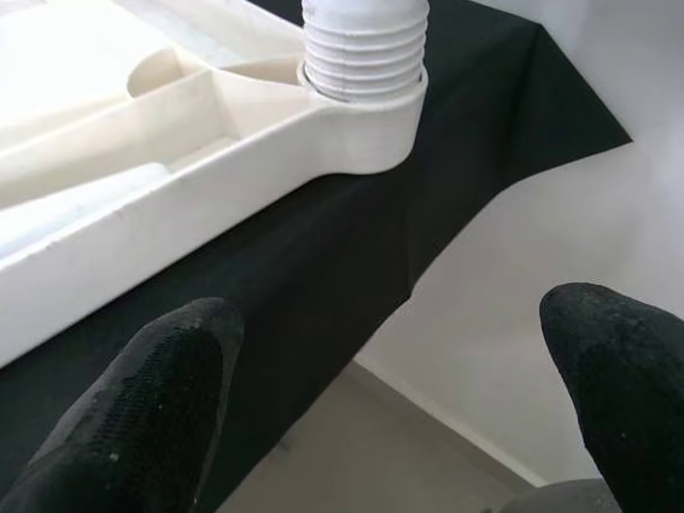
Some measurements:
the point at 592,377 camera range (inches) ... 3.1
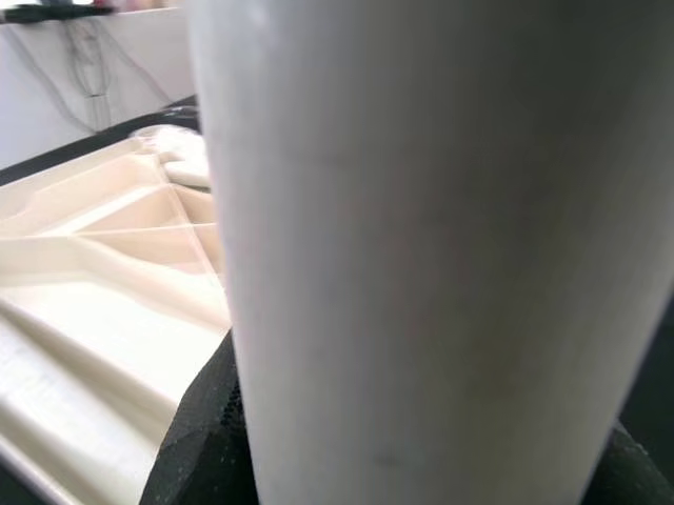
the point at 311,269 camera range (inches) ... 2.4
